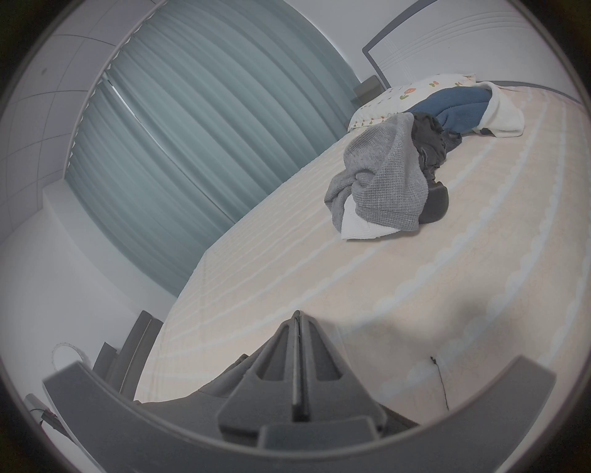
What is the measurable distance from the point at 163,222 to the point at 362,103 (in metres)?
2.23

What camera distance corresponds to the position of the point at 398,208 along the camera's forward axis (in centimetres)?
16.3

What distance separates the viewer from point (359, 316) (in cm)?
16.1

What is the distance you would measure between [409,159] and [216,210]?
5.061 ft

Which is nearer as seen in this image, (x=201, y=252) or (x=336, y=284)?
(x=336, y=284)

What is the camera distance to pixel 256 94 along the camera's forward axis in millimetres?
975

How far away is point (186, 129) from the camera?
1.03 m

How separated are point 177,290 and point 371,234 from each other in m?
2.70

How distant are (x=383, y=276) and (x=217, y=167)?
146.3 centimetres

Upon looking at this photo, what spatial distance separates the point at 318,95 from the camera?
1042 mm

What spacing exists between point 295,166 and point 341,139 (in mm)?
490

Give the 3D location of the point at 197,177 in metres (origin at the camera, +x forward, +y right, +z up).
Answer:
(1.247, -0.881, 0.527)

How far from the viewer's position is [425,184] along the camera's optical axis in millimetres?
159

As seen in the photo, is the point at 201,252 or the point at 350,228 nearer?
the point at 350,228

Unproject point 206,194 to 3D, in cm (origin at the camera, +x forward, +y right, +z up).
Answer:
(133.0, -81.8, 39.0)

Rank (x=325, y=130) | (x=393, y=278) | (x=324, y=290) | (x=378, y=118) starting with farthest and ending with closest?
1. (x=325, y=130)
2. (x=378, y=118)
3. (x=324, y=290)
4. (x=393, y=278)

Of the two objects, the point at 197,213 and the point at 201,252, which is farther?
the point at 201,252

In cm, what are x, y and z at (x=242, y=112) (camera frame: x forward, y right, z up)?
(103.7, -42.4, 98.3)

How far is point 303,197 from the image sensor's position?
0.57m

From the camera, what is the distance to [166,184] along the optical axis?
1227mm

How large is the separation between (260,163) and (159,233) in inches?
54.70

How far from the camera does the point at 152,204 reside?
1.29 metres

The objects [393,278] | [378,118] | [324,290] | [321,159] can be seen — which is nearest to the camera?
[393,278]
